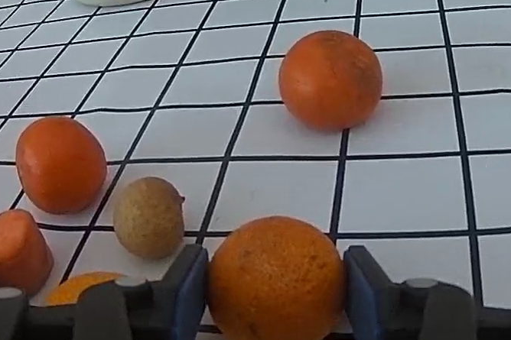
If you cut the photo in half but wanted to keep the small tan fruit located at <148, 218>, which half would you throw away, left or right?
right

After rotating the photo 90 degrees clockwise, is the small tan fruit located at <148, 218> lower or higher than the rough-skinned orange mandarin located at <277, 284>?
higher

In a depth map from this camera where larger values mean farther, would the rough-skinned orange mandarin located at <277, 284> have a smaller value than the small tan fruit located at <148, 218>?
yes

